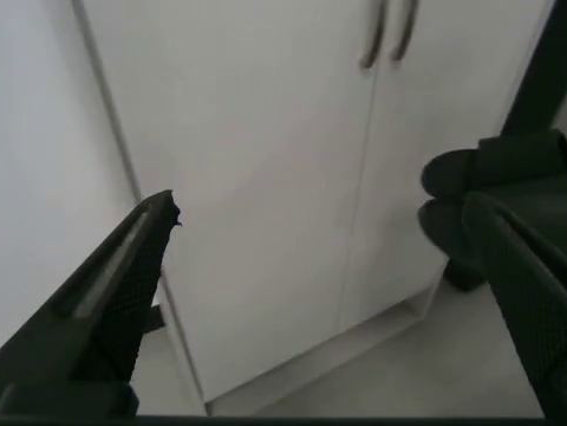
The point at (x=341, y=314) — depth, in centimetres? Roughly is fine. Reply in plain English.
From the viewpoint of this photo, the point at (x=341, y=314) is 45 centimetres away.
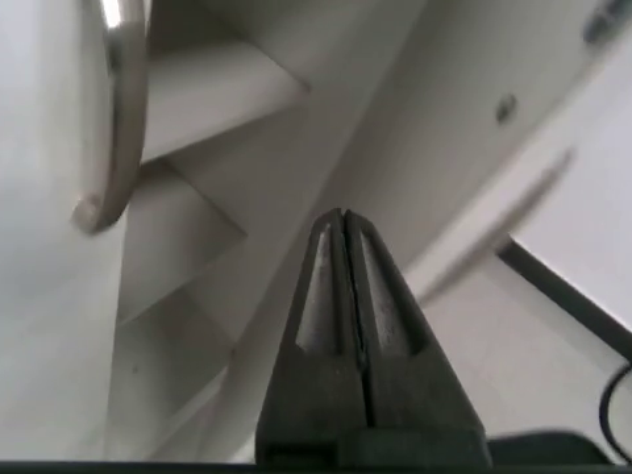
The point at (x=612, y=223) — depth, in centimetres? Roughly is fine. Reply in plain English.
From the viewpoint of this photo, the point at (x=612, y=223) is 135 centimetres away.
